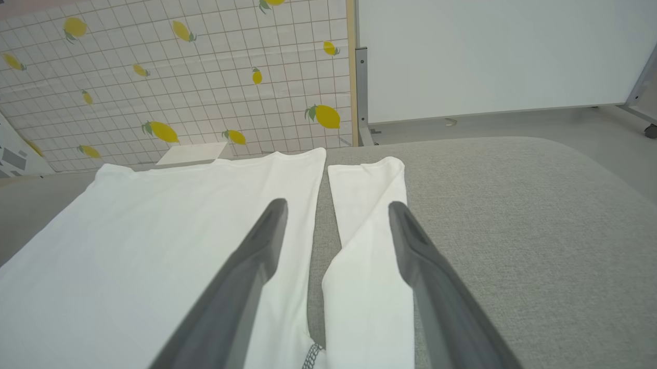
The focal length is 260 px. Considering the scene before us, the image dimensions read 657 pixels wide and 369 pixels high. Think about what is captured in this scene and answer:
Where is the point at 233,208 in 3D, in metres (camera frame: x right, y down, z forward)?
(-0.113, 0.029, 0.305)

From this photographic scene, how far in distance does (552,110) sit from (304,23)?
1.162m

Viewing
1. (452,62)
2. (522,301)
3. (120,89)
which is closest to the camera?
(522,301)

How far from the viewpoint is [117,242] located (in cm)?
27.7

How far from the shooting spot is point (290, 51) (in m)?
0.754

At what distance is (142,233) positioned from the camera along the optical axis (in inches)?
11.28

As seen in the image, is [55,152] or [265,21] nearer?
[265,21]

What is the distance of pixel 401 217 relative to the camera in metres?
0.094

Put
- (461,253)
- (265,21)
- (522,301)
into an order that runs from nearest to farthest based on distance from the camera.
(522,301) < (461,253) < (265,21)

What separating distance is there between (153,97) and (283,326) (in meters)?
0.936

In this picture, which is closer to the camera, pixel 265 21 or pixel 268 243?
pixel 268 243

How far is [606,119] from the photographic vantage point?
107.6 centimetres

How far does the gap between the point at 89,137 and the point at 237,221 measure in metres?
1.051

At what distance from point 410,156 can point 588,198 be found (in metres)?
0.209

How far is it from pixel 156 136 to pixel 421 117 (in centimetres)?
105.4

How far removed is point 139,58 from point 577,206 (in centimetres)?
106.3

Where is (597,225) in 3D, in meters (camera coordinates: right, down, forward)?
(0.279, 0.042, 0.253)

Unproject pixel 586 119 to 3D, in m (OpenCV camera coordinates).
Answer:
(1.159, -0.294, 1.099)

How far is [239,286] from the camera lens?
0.067 metres

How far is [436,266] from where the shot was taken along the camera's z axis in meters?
0.074

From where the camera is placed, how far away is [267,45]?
2.444 ft

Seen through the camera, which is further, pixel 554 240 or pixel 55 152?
pixel 55 152

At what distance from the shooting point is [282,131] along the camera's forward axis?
0.925 metres
